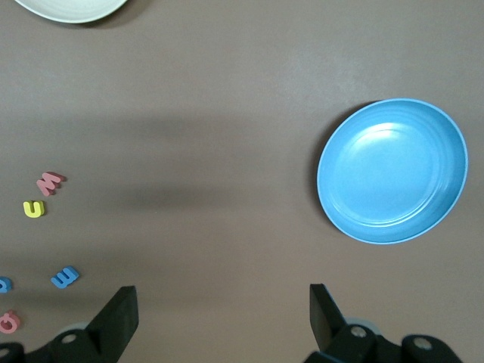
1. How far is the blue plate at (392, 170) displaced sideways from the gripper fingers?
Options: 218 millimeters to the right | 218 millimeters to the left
218 millimeters to the right
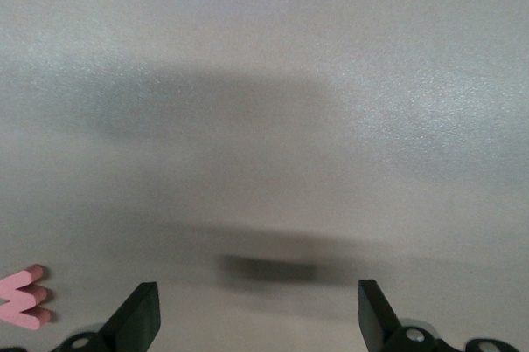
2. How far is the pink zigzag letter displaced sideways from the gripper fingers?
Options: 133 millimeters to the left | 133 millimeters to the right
133 millimeters to the left
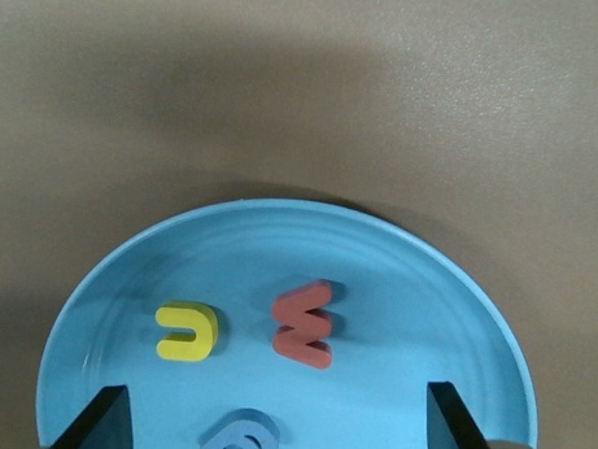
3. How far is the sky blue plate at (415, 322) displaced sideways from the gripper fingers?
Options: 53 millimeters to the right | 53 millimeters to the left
53 millimeters to the right
